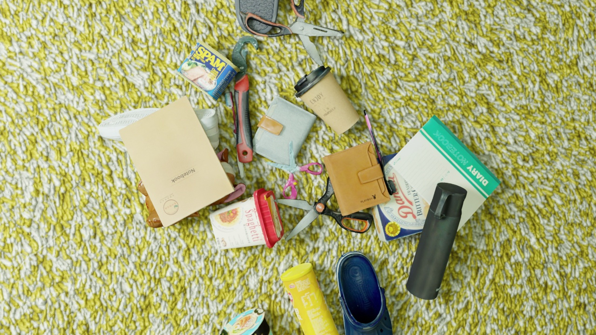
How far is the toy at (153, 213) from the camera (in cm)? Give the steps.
Opposite edges: (146, 222), (245, 185)
Real span parallel to the image plane ≈ 21.2 cm
Span in pixels = √((245 - 146)² + (222 - 185)²) = 106 px
Focal length ≈ 430 px
Depth = focal length × real span / span in pixels = 430 × 21.2 / 106 = 86.0 cm
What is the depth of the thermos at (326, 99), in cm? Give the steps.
Opposite edges: (308, 74), (343, 133)
Real span parallel to the image plane ≈ 14.4 cm
Span in pixels = √((343 - 308)² + (133 - 74)²) = 69 px
Depth = focal length × real span / span in pixels = 430 × 14.4 / 69 = 89.7 cm
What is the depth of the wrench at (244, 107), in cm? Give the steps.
Opposite edges: (245, 36), (240, 161)
Real span parallel to the image plane ≈ 26.6 cm
Span in pixels = √((245 - 240)² + (161 - 36)²) = 125 px
Depth = focal length × real span / span in pixels = 430 × 26.6 / 125 = 91.5 cm
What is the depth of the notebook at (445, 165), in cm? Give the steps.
Opposite edges: (410, 139), (479, 206)
Real span parallel to the image plane ≈ 20.6 cm
Span in pixels = √((479 - 410)² + (206 - 139)²) = 96 px
Depth = focal length × real span / span in pixels = 430 × 20.6 / 96 = 92.3 cm
